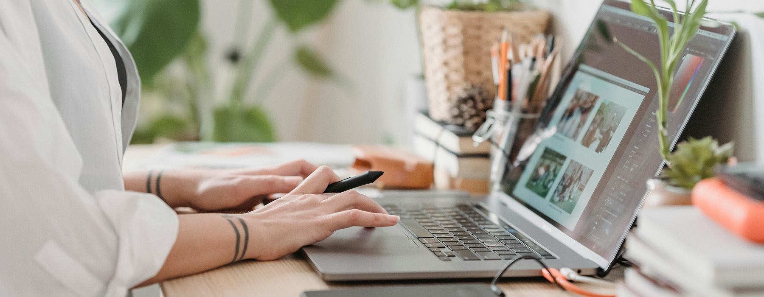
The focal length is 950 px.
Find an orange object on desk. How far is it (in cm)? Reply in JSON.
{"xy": [393, 167], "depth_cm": 121.3}
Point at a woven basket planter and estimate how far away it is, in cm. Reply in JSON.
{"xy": [466, 49], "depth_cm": 129.1}
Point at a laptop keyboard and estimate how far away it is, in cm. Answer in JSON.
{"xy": [464, 233], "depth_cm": 100.6}
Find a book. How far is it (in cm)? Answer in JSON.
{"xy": [453, 159], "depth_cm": 123.4}
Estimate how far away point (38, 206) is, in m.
0.823
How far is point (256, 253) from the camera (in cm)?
91.4
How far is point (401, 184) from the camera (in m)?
1.219
